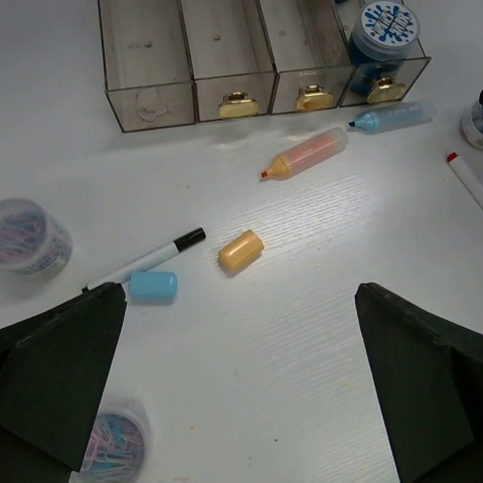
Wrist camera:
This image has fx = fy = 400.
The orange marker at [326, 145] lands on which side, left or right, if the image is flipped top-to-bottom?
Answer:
right
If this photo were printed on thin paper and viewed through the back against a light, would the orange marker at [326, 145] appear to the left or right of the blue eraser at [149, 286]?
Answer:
left
